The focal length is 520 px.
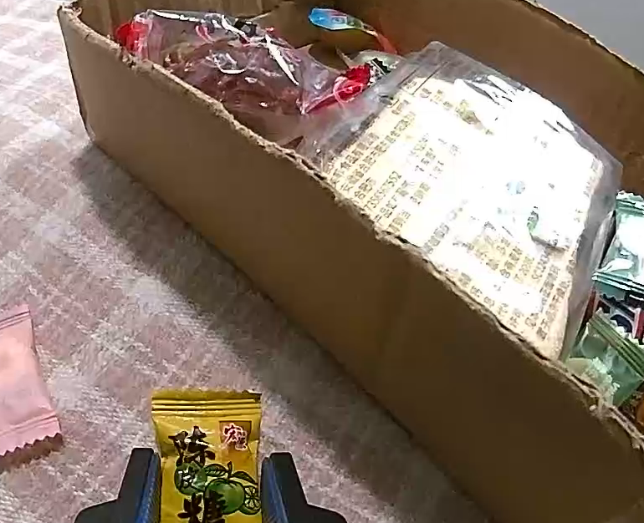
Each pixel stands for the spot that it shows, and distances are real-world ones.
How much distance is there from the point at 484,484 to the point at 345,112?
0.106 meters

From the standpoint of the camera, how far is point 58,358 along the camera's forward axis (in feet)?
0.435

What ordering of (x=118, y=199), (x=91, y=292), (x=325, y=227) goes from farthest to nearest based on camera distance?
(x=118, y=199), (x=91, y=292), (x=325, y=227)

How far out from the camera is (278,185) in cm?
10.9

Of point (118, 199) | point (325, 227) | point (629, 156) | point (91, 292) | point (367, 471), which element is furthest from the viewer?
point (629, 156)

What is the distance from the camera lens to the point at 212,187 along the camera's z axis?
0.440 ft

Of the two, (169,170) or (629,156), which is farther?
(629,156)

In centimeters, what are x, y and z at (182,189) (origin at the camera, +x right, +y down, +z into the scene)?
(-4.1, -2.2, 15.1)

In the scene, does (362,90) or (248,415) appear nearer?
(248,415)

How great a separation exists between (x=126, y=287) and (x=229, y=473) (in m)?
0.069

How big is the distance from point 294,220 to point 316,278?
16 mm

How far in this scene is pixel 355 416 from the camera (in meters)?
0.136

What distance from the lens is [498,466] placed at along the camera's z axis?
106 millimetres

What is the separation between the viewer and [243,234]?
13.9cm

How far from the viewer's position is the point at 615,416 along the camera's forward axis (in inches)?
2.86

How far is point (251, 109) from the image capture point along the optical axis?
5.82 inches

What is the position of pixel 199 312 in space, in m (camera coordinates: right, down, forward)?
(-0.036, 0.015, 0.150)

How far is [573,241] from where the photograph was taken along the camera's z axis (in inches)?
5.42

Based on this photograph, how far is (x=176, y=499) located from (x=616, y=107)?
8.85 inches

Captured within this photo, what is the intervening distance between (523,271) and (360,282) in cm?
4.9

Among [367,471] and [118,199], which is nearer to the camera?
[367,471]

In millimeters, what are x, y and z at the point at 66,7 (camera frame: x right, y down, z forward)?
(-80, -91, 145)

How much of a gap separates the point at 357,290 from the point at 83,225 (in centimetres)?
10.6
